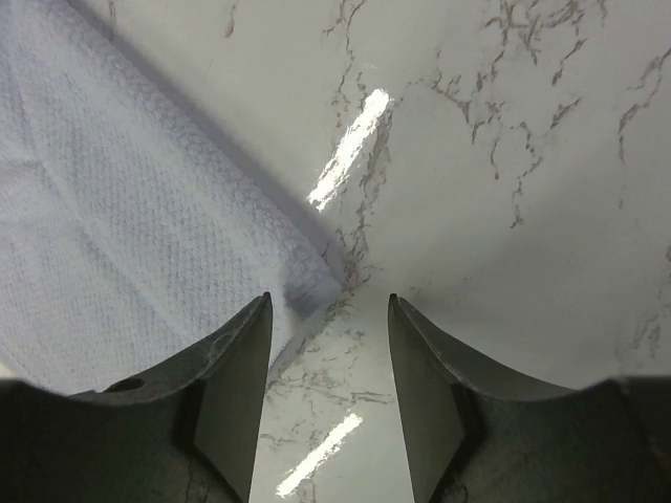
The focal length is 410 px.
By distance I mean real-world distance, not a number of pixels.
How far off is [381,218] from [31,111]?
0.19m

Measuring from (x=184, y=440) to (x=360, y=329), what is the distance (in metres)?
0.10

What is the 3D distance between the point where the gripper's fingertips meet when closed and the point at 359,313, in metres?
0.02

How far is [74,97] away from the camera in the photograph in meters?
0.19

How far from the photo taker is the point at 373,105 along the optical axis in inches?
5.49

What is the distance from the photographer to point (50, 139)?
20.7 centimetres

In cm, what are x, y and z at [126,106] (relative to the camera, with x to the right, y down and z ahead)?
(-9.1, -6.4, 17.8)

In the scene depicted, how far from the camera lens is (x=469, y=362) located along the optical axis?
0.290ft

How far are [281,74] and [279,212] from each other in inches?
2.04

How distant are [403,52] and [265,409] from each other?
0.17 metres

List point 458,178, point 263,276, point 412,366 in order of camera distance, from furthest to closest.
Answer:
point 263,276
point 458,178
point 412,366

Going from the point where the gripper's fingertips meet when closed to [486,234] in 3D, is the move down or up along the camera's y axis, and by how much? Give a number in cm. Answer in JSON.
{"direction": "up", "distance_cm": 2.7}

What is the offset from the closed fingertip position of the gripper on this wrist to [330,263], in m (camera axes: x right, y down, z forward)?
(0.001, -0.016, 0.013)

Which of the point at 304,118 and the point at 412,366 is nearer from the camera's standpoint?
the point at 412,366

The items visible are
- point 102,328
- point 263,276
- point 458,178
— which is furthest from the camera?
point 102,328

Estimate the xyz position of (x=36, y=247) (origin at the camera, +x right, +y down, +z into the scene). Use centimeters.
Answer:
(-17.9, -0.3, 24.3)

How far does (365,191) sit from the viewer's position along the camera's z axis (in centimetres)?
14.8

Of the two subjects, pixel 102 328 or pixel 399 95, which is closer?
pixel 399 95

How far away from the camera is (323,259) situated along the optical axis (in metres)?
0.16

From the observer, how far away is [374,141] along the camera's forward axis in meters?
0.14

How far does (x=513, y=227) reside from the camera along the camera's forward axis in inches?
5.10

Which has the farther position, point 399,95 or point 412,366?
point 399,95

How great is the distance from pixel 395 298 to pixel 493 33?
89mm

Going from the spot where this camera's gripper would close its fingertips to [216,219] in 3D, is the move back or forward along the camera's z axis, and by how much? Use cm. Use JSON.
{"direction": "forward", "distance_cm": 2.6}

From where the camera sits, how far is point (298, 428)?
192 mm

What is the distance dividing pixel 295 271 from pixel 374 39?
0.09 m

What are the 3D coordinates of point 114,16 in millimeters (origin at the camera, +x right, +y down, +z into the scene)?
(-97, -105, 180)
